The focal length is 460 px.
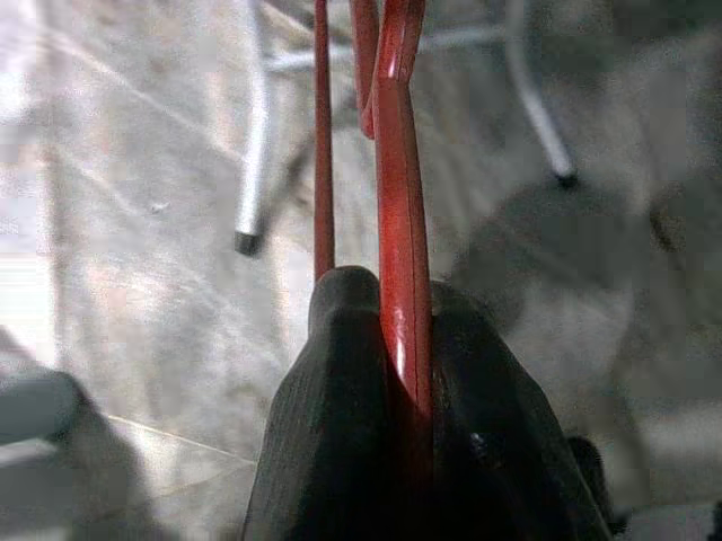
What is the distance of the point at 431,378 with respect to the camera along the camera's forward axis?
2.54 inches

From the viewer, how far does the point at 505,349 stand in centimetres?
6.4

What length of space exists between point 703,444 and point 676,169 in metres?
0.44

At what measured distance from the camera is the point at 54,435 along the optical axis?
607mm

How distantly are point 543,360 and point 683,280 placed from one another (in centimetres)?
28.6

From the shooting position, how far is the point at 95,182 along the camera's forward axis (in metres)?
0.66

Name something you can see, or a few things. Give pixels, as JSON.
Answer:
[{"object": "hanger", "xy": [397, 227]}]

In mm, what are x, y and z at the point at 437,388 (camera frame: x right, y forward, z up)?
(10, 62, -16)

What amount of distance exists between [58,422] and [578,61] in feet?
3.17

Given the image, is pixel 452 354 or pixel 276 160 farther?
pixel 276 160

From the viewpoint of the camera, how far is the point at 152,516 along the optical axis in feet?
1.97

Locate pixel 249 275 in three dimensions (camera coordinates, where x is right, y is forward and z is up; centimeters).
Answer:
(-16.5, 65.3, -0.7)

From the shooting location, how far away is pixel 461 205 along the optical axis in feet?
2.25

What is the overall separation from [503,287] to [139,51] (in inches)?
25.92

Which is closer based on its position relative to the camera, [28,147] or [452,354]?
[452,354]

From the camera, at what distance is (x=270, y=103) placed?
58.6 centimetres

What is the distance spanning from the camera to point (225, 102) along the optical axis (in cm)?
69.0

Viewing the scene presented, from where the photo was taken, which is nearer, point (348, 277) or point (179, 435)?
point (348, 277)
